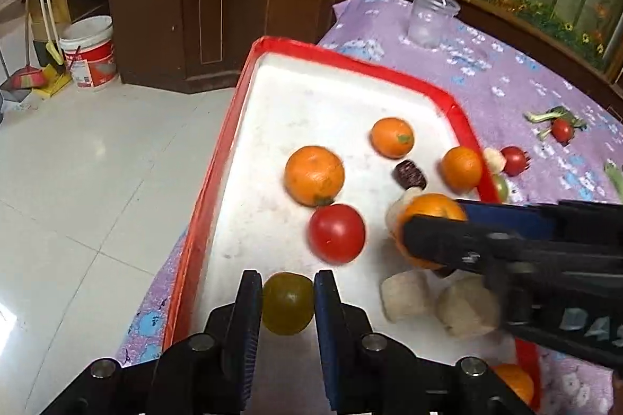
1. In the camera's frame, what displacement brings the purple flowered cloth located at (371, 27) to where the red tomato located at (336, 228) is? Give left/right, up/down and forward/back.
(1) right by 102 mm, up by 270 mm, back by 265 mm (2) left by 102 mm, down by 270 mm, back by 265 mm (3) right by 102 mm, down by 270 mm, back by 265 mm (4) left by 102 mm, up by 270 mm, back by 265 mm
2
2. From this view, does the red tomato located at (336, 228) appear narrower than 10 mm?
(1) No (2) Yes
1
